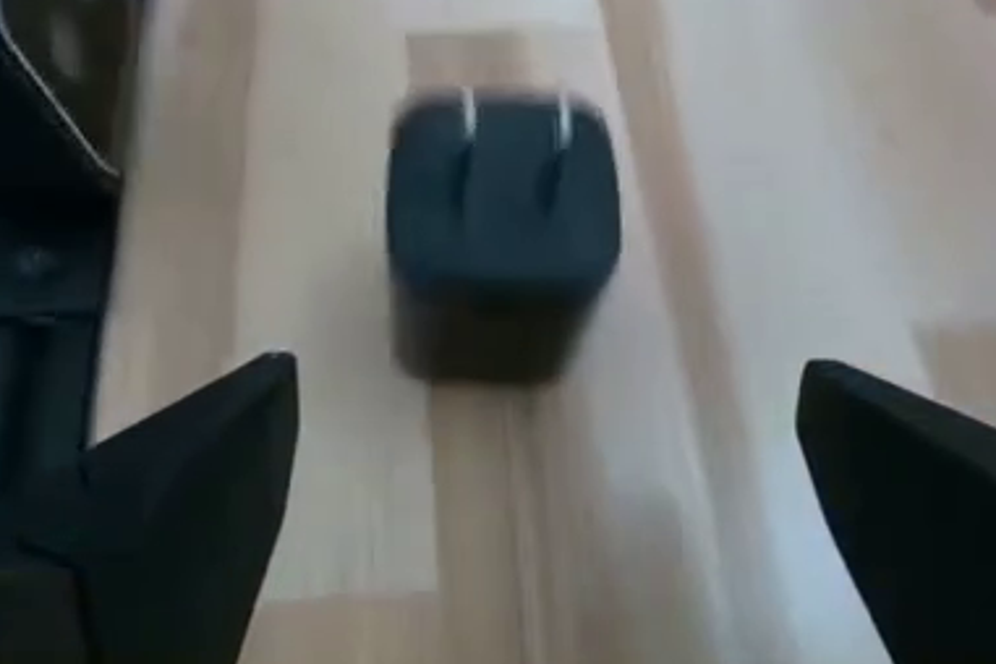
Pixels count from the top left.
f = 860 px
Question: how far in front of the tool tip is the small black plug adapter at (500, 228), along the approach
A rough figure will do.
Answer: 1cm forward.

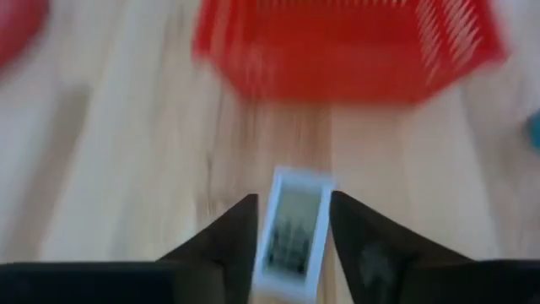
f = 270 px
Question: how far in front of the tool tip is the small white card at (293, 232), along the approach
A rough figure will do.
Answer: 3cm forward.

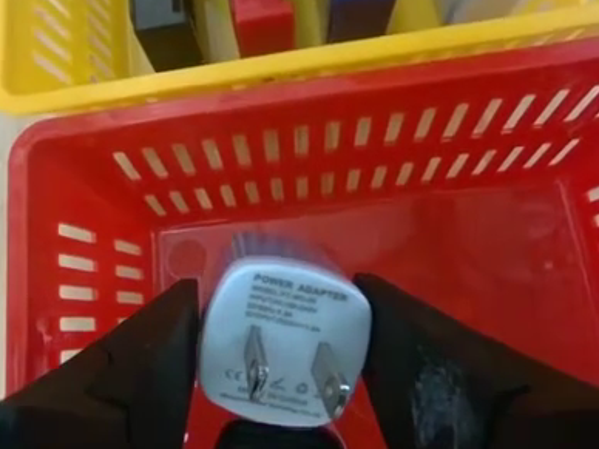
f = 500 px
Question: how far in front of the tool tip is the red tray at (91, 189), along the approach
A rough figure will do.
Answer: 2cm forward.

